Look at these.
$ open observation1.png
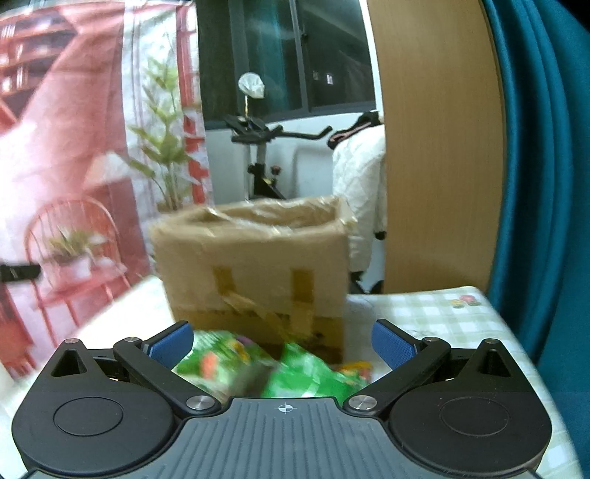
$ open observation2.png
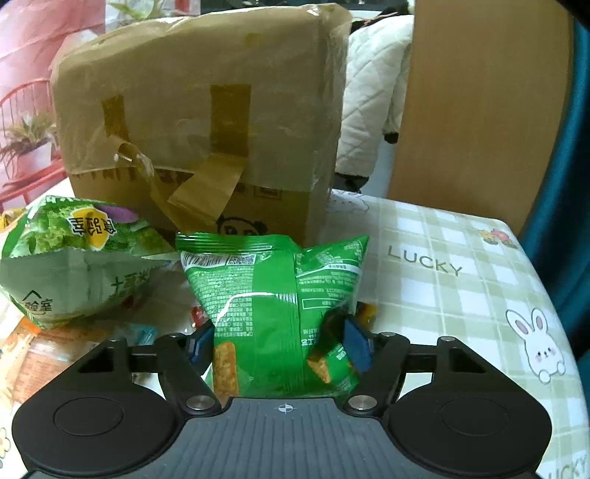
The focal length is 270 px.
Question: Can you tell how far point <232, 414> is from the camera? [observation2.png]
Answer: 2.1 in

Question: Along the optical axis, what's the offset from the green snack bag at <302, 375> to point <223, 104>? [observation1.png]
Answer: 57.8 in

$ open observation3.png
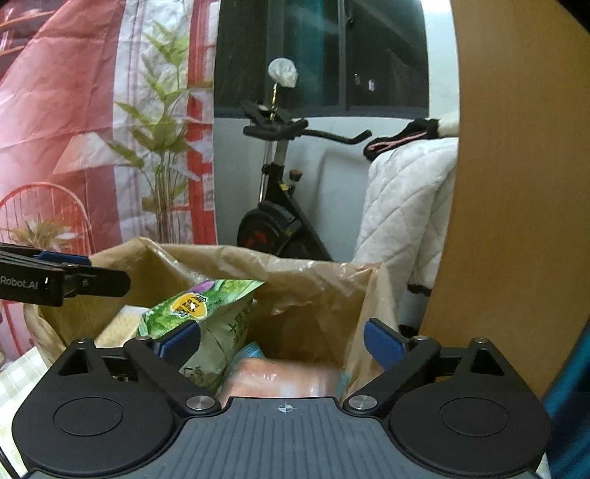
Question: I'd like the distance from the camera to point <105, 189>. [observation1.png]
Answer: 36.6 in

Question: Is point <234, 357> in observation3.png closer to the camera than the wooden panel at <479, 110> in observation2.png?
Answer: Yes

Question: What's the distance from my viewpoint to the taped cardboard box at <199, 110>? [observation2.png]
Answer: 6.6 in

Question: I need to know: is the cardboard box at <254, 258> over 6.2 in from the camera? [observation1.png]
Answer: Yes

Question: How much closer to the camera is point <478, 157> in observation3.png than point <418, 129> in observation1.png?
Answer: 9.4 in

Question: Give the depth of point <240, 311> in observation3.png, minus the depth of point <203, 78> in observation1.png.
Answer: -52.4 in

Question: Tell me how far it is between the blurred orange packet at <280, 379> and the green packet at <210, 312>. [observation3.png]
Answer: 3.3 in

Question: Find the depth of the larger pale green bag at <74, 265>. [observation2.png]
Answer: 5.1 in

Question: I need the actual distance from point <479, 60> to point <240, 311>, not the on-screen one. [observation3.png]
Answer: 20.4 in

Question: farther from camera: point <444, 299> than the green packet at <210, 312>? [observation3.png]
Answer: Yes

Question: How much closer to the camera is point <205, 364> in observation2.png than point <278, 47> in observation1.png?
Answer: 58.2 in

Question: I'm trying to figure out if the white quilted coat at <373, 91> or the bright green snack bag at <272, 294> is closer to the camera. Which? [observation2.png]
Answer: The bright green snack bag

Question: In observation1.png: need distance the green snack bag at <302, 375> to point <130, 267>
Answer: 41.9 in

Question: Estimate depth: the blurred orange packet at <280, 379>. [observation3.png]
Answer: 8.3 in

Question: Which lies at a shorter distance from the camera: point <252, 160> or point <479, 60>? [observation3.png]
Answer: Point <479, 60>

